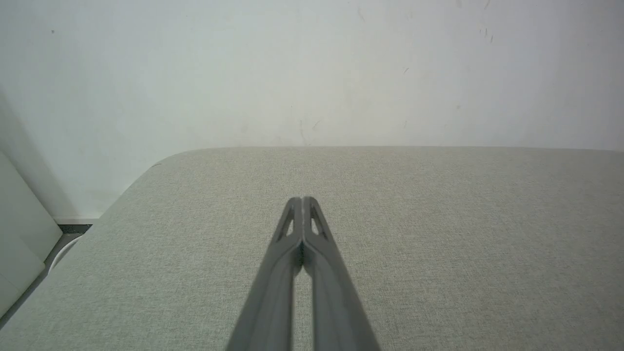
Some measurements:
front-most of the spot at x=570, y=92, the spot at x=48, y=216:
spot at x=570, y=92
depth difference (the spot at x=439, y=119 farther than the spot at x=511, y=210) (centimetres):
32.2
depth reading for the spot at x=265, y=121 (centimetres):
60.6
sensor-to-spot at x=104, y=48 distance (centimetres):
50.4
